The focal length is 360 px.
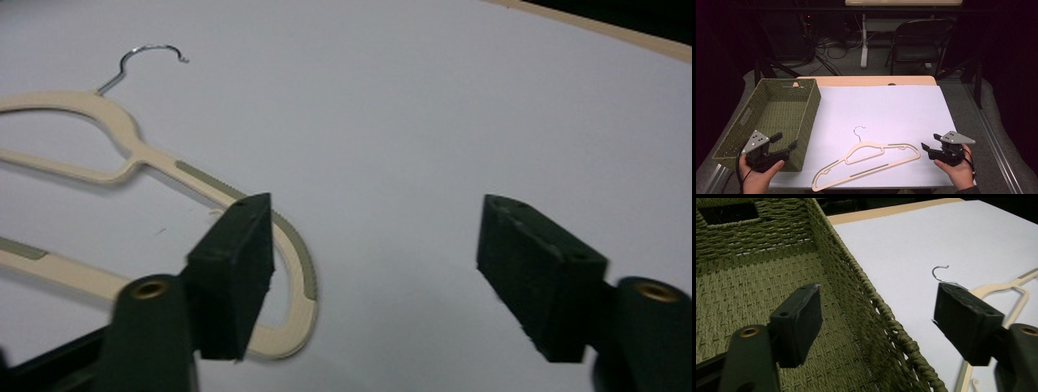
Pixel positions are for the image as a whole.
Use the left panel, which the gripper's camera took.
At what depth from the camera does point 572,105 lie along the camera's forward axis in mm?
273

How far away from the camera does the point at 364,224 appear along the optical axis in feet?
0.653

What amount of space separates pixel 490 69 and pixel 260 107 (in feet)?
0.641

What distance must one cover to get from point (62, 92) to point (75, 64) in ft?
0.134

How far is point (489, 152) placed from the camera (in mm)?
237

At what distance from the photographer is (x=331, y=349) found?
0.157 metres

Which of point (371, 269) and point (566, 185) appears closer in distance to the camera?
point (371, 269)

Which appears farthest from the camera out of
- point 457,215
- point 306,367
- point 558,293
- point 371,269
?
point 457,215

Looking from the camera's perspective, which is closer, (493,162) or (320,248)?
(320,248)

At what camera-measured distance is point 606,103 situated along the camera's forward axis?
275 mm

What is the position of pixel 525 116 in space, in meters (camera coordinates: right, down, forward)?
(0.133, -0.058, 0.262)

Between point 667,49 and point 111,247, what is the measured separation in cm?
49.8

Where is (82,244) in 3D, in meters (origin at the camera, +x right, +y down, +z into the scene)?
(-0.140, 0.026, 0.187)

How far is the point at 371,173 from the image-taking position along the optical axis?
223 millimetres

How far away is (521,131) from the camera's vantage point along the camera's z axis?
252 mm

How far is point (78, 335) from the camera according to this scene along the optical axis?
0.158 metres

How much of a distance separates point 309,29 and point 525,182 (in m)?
0.238

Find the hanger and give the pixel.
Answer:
[278,326]
